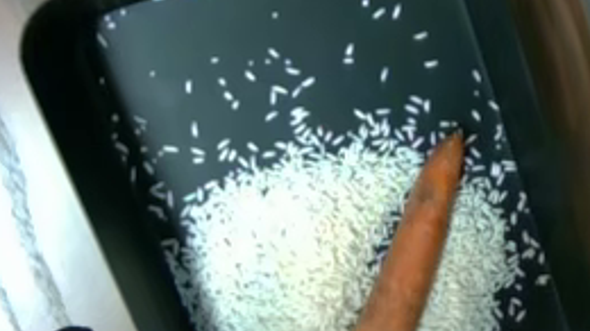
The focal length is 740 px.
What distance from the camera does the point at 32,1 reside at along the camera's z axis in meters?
0.335

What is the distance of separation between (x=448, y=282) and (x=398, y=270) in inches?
1.36

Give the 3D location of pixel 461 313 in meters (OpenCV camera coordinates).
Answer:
(0.082, 0.073, 0.359)

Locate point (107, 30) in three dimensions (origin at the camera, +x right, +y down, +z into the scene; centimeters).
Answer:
(-7.8, -5.9, 33.5)

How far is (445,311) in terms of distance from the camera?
35.8 centimetres

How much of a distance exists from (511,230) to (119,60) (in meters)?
0.197

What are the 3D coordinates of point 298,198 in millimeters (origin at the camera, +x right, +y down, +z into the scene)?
(3, 15, 349)

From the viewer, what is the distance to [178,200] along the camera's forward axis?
351 millimetres

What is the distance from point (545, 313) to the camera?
363 mm

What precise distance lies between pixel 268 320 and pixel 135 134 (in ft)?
0.343

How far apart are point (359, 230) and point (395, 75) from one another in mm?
74

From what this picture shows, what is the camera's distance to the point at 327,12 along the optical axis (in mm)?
333

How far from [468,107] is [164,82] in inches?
5.41

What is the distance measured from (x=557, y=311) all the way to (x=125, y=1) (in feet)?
0.824

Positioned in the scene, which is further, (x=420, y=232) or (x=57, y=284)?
(x=57, y=284)

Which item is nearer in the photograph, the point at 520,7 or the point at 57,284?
the point at 520,7

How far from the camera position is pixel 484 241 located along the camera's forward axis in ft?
1.161

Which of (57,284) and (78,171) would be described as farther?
(57,284)

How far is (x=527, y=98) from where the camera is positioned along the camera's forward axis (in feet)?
1.081

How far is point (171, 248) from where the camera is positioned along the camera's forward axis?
356mm

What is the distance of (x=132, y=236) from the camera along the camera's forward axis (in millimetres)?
349
